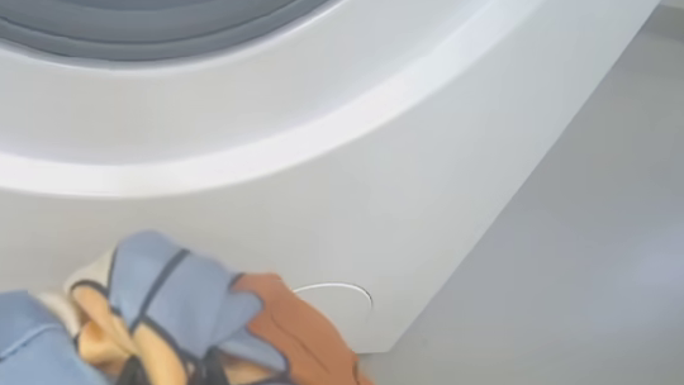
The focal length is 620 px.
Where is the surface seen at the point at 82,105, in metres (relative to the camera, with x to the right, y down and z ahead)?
(-0.135, -0.047, 0.312)

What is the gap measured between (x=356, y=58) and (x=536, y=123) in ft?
0.420

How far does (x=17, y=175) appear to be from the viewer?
1.023 feet

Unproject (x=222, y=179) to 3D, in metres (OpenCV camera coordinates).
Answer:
(-0.069, -0.008, 0.362)

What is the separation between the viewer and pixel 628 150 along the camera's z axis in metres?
1.065

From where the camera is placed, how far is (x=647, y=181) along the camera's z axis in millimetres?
1014

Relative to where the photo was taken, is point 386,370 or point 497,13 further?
point 386,370

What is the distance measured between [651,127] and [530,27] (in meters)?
0.882

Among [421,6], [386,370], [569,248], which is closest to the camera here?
[421,6]

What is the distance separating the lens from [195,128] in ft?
1.145

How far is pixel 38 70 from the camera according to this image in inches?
11.39

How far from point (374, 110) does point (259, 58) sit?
0.245 ft

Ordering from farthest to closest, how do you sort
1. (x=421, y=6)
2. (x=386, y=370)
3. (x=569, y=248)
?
(x=569, y=248) → (x=386, y=370) → (x=421, y=6)

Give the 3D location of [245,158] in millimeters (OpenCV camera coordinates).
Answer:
(-56, -20, 366)

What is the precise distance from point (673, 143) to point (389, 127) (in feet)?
2.956

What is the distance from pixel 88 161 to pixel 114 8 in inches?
3.56

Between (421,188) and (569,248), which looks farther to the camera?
(569,248)

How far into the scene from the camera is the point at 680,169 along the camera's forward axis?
1.076 metres

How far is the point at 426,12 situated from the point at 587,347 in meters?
0.496

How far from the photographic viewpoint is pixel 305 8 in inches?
12.71

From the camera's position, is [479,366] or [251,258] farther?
[479,366]

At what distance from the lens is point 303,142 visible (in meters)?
0.370

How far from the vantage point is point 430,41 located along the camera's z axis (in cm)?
36.1
